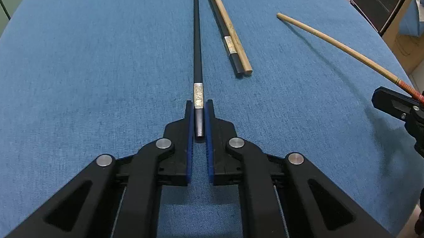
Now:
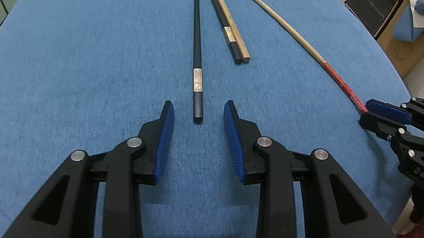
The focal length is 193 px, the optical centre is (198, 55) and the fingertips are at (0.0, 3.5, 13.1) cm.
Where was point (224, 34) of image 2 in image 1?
[224, 45]
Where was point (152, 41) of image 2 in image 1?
[148, 55]
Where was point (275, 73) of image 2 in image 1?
[279, 86]
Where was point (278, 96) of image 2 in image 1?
[282, 113]
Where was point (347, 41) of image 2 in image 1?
[355, 44]
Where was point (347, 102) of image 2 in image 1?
[356, 113]
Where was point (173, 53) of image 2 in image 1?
[170, 68]
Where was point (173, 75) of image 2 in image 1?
[169, 94]
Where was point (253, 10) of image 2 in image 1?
[255, 16]
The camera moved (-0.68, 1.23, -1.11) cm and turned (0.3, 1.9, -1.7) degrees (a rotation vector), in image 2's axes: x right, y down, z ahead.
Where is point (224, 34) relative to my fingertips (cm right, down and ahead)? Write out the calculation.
Same point in image 1: (224, 45)
Lens distortion: small
Without the rotation = (224, 45) rotated by (-0.3, -1.9, 1.7) degrees = (218, 47)
Parallax in y = 47 − 34 = 13 px
Pixels from centre = 47 − 55 = -8 px
Depth = (focal length × move down − pixels from centre × move ahead) / parallax = (193 × 1.23 − (-8) × (-1.11)) / 13 = (237.39 − 8.88) / 13 = 228.51 / 13 = 17.6 cm
Right of the camera = (x − centre x) × depth / focal length = (224 − 198) × 17.6 / 193 = 2.4 cm
Down from the camera = (y − centre y) × depth / focal length = (34 − 55) × 17.6 / 193 = -1.9 cm
Offset = (right, down, depth) − fingertips = (2.4, -1.9, 17.6) − (0.0, 3.5, 13.1) = (2.4, -5.4, 4.5) cm
If I closed now, would that point be between the fingertips? no
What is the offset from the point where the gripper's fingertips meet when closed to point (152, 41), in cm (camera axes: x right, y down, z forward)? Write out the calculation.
Same point in image 1: (148, 55)
Lens distortion: too large to triangulate
Depth by eye ≈ 16.6 cm
Right of the camera = (x − centre x) × depth / focal length = (152 − 198) × 16.6 / 193 = -4.0 cm
Down from the camera = (y − centre y) × depth / focal length = (41 − 55) × 16.6 / 193 = -1.2 cm
Offset = (right, down, depth) − fingertips = (-4.0, -1.2, 16.6) − (0.0, 3.5, 13.1) = (-4.0, -4.7, 3.5) cm
If I closed now, would that point be between the fingertips? no
